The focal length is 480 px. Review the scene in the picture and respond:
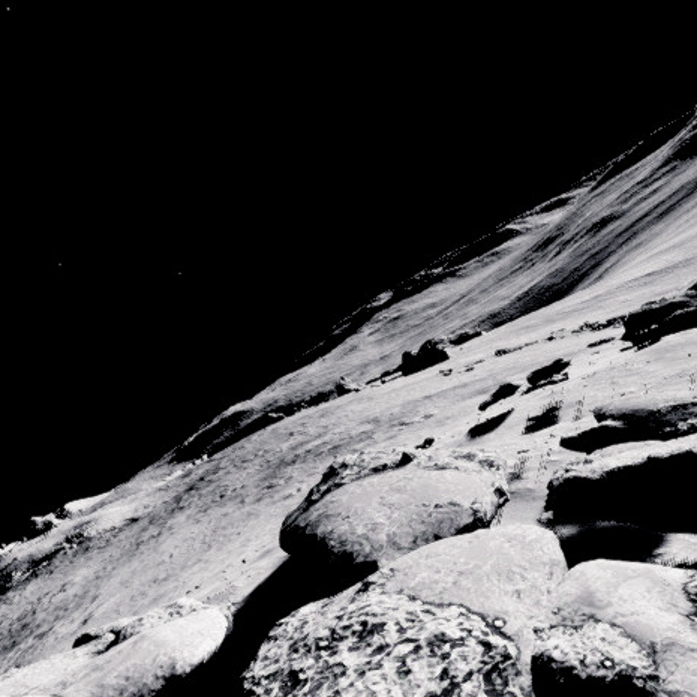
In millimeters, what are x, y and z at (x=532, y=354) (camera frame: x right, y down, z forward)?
(10485, 439, 26117)

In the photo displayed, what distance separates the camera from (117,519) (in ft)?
195

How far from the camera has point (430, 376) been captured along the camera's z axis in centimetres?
3714

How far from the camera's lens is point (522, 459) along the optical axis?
16.8ft

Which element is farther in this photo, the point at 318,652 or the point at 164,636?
the point at 164,636

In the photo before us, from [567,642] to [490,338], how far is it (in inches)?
2308

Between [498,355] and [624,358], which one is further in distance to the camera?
[498,355]

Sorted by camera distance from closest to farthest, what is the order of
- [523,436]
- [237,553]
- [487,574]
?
[487,574] < [523,436] < [237,553]

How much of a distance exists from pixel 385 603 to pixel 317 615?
448 millimetres

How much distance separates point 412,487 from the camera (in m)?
3.37

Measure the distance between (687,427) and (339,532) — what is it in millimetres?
2925

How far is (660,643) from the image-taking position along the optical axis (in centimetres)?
141

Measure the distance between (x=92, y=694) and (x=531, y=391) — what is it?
37.1 ft

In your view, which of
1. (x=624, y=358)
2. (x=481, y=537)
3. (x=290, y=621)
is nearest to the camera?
(x=290, y=621)

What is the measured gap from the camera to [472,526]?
294 centimetres

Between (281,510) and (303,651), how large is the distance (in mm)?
15118

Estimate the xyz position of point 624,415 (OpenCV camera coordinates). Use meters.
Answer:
(2.62, 0.65, 4.25)

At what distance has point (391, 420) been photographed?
22.9m

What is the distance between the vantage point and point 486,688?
1.42m

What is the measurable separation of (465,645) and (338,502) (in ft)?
6.95

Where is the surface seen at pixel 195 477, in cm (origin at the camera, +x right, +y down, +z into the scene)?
(-1783, 1563, 5858)

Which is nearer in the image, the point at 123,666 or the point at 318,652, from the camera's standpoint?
the point at 318,652

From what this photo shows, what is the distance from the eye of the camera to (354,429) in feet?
86.6
